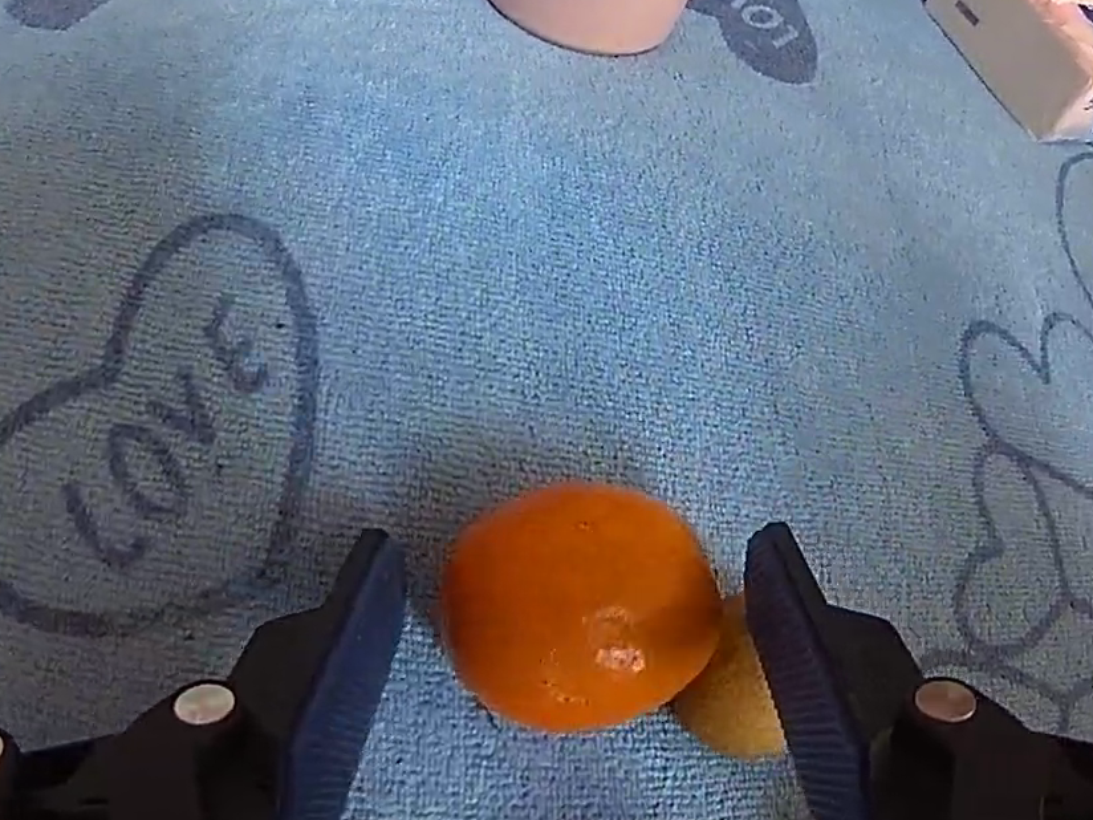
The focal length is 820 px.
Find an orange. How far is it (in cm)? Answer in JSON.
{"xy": [584, 603], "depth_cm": 10.5}
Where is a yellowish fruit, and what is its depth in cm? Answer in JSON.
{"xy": [736, 709], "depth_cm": 11.7}
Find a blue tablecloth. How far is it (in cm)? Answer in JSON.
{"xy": [449, 284], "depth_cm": 15.9}
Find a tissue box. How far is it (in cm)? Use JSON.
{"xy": [1061, 45], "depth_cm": 28.0}
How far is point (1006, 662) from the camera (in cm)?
15.4
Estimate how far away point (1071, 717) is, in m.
0.151
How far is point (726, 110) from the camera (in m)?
0.226
